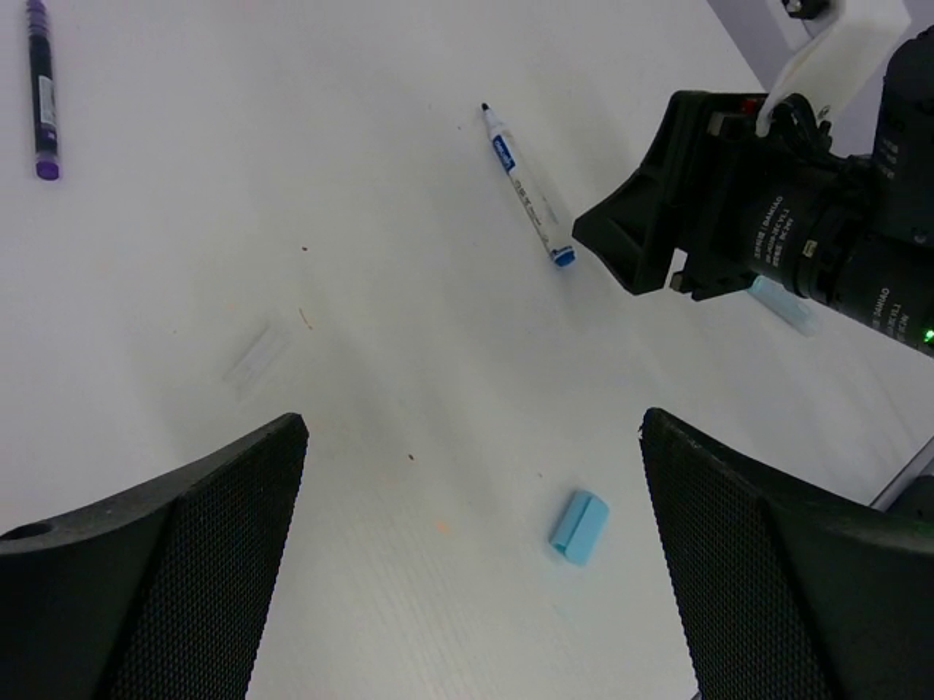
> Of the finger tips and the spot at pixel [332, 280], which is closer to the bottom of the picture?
The finger tips are closer to the bottom edge than the spot at pixel [332, 280].
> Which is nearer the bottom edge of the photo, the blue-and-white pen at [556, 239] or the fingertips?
The fingertips are closer to the bottom edge than the blue-and-white pen at [556, 239].
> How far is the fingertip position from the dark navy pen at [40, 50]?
About 335 mm from the dark navy pen at [40, 50].
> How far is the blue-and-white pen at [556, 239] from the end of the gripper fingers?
That's about 297 mm.
